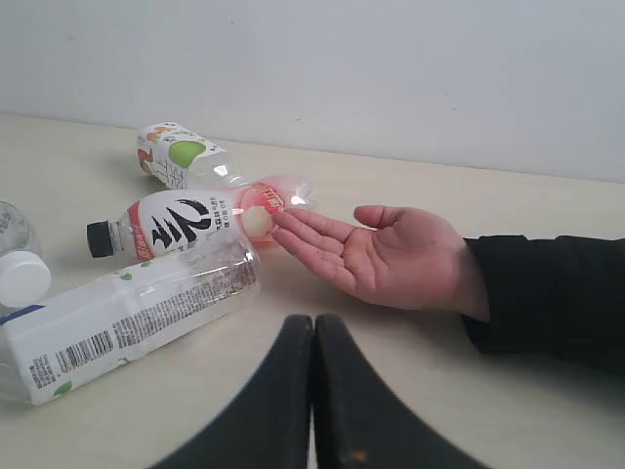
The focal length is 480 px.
Measured left/right from the fingertips, the bottle at (24, 274) sits 18.5 cm to the left.
The forward offset of the bottle at (24, 274) from the gripper's fingertips along the approach axis is 18.4 cm.
